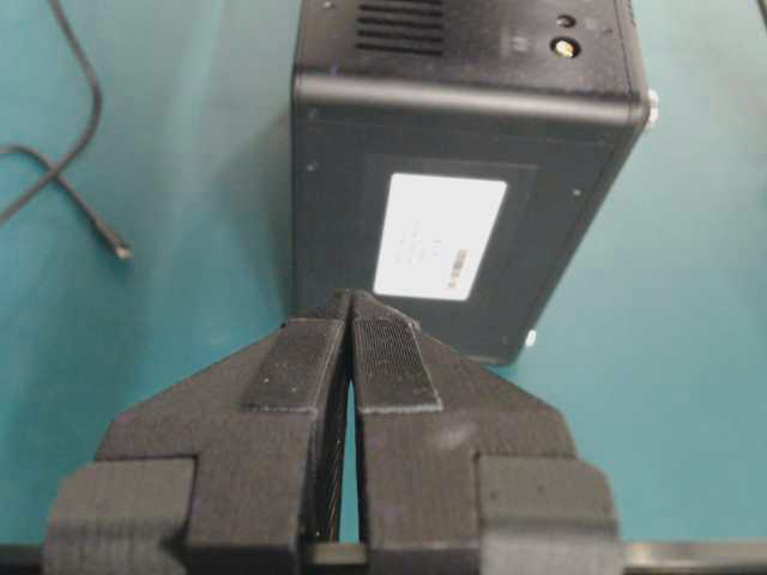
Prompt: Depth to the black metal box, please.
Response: about 26.7 cm

